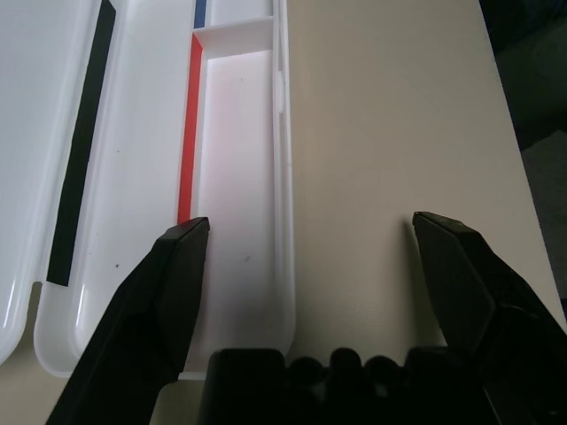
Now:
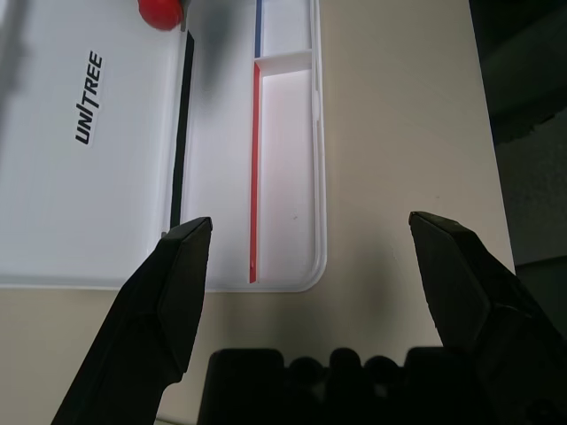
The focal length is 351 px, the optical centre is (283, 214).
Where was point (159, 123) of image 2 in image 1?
[50, 110]
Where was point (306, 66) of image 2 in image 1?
[266, 45]
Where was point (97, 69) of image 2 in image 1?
out of view
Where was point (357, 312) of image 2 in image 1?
hidden
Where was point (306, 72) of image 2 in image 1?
[266, 53]
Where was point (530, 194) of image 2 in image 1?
hidden
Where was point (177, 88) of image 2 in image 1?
[84, 65]
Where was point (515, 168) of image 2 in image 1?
hidden
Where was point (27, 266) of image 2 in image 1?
out of view
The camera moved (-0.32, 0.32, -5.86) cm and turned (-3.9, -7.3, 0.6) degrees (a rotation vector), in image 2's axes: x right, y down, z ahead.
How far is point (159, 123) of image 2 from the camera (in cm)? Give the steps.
In image 1: (50, 110)
Lens distortion: small
Without the rotation = (50, 110) rotated by (3.9, 7.3, -0.6) degrees = (104, 94)
Disparity in x = 104 − 159 = -55 px
Pixels from centre = 104 − 283 = -179 px
Depth = (focal length × move right − pixels from centre × move ahead) / disparity = (351 × (-0.32) − (-179) × (-5.86)) / (-55) = (-112.32 − 1048.94) / (-55) = -1161.26 / (-55) = 21.1 cm
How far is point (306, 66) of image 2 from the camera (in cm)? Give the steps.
In image 1: (266, 45)
Lens distortion: small
Without the rotation = (266, 45) rotated by (3.9, 7.3, -0.6) degrees = (309, 14)
Disparity in y = 14 − 66 = -52 px
Pixels from centre = 14 − 214 = -200 px
Depth = (focal length × move down − pixels from centre × move ahead) / disparity = (351 × 0.32 − (-200) × (-5.86)) / (-52) = (112.32 − 1172) / (-52) = -1059.68 / (-52) = 20.4 cm
